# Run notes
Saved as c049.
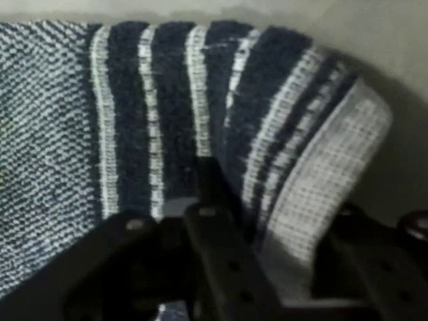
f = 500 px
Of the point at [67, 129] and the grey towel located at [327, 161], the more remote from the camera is the point at [67, 129].
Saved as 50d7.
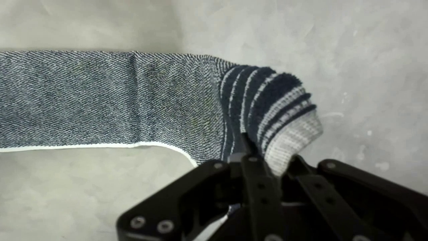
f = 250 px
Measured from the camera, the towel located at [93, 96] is 0.374 metres away.
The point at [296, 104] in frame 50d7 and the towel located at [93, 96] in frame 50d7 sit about 0.335 metres from each other.
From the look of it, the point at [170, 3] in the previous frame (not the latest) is 0.184 metres from the camera.
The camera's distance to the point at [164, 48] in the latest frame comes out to 0.380 metres.
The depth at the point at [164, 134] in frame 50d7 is 0.404 metres.
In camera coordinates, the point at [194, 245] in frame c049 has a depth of 0.113 metres.
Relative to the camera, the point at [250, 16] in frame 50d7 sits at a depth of 0.382 metres.
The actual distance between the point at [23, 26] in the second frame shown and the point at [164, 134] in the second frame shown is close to 0.246 metres.
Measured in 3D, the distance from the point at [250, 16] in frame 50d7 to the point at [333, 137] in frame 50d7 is 0.287 metres.
